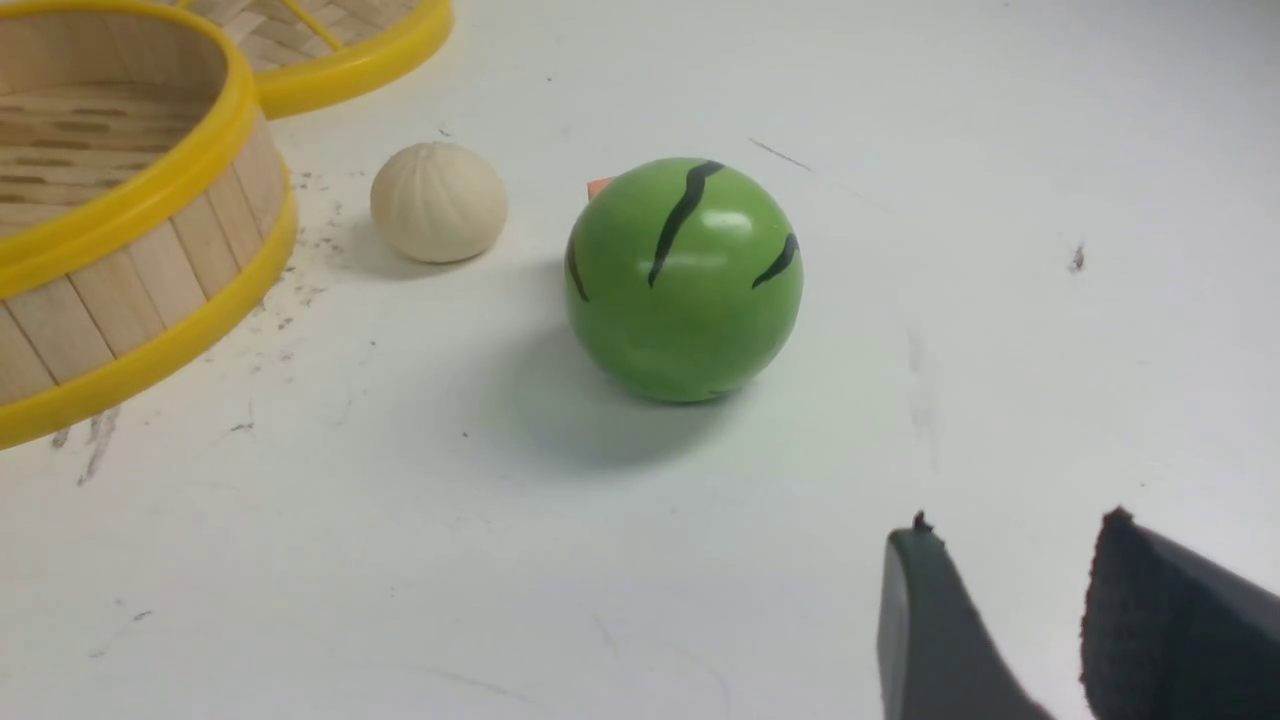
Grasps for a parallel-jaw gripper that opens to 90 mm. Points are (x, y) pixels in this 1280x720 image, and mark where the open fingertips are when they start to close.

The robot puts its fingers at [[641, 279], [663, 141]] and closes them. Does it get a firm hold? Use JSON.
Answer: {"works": false, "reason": "finger_hits_object"}

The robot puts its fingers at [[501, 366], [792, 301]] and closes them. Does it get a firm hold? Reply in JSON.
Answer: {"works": false, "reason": "slips"}

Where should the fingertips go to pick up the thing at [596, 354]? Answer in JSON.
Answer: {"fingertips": [[538, 288], [825, 267]]}

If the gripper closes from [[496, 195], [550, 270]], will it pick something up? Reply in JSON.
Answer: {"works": false, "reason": "slips"}

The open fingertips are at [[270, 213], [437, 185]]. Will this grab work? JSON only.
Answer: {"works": false, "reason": "slips"}

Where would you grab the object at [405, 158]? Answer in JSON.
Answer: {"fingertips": [[358, 245], [529, 211]]}

